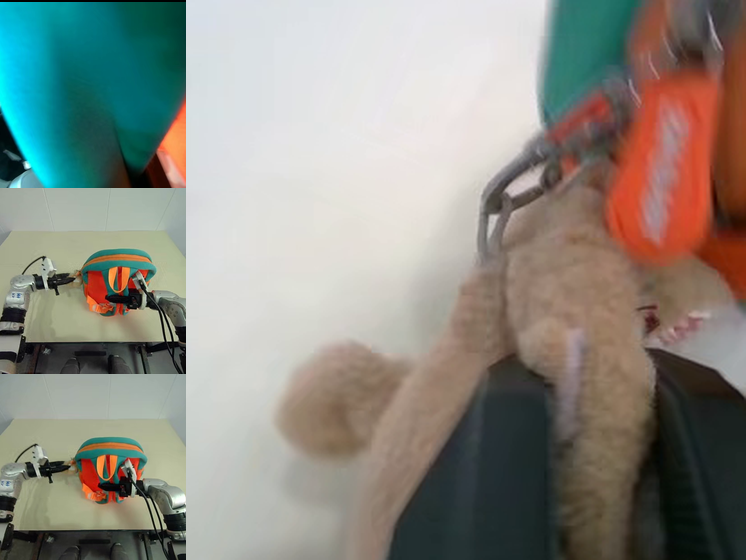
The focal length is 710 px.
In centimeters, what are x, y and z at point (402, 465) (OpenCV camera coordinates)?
(-0.8, 2.4, 9.0)

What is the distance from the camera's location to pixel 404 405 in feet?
0.327

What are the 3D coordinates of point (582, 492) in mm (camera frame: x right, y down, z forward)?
(12, 23, 73)

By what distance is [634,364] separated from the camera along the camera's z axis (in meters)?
0.079

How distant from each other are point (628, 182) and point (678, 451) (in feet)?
0.122

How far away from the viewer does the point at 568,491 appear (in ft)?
0.242

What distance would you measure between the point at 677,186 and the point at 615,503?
40mm

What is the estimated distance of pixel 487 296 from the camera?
104mm

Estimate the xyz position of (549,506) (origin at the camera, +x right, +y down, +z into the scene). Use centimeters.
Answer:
(0.7, 2.0, 6.1)

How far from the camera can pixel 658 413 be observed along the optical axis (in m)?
0.076

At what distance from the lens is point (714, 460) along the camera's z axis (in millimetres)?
64

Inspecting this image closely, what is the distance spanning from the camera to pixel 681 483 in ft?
0.216

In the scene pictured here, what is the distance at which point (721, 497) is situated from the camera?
0.060 meters

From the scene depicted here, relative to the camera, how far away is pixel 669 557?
69 millimetres

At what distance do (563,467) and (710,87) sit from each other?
53mm

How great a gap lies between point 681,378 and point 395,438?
0.040m

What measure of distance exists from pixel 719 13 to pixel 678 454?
0.057m
